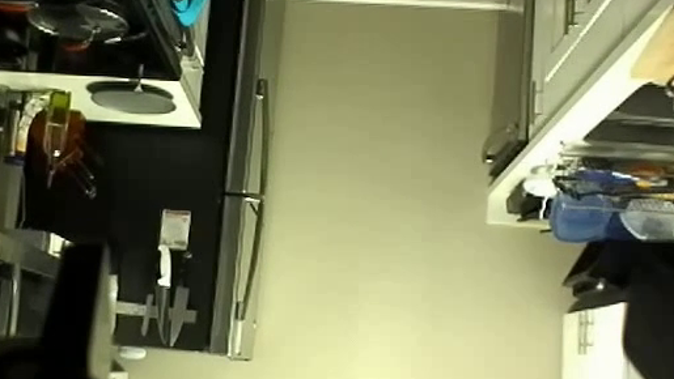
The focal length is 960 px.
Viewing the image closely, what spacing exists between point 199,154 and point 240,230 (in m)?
0.342

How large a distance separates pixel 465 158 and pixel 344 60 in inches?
28.25

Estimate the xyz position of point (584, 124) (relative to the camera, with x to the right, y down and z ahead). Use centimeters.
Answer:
(74.1, -19.8, 307.5)

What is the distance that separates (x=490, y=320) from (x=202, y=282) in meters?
1.369

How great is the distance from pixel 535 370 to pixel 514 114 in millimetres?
1108

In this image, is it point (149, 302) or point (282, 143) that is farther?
point (282, 143)

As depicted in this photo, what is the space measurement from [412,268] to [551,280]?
1.963ft

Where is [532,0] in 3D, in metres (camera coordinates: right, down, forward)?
(0.771, -0.765, 4.039)

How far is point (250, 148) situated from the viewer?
3812 millimetres

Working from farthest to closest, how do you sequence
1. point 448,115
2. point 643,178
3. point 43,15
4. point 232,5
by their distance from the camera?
point 448,115 > point 232,5 > point 643,178 > point 43,15

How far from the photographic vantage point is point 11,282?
7.877 feet

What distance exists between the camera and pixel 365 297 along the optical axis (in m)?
4.324

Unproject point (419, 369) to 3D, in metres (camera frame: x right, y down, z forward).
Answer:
(0.346, 0.784, 4.271)

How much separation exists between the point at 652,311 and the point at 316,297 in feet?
13.716

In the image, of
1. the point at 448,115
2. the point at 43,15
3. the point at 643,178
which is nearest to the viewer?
the point at 43,15

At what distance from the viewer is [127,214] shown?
3.698 metres

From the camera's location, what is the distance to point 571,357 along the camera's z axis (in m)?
4.209

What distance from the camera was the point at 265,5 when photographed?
410.8cm

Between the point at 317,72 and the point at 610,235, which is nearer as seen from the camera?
the point at 610,235

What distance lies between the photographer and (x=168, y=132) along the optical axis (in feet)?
12.375

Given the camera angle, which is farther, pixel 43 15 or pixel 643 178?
pixel 643 178

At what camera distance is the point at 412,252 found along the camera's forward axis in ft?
14.363

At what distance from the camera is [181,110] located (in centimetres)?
339.9
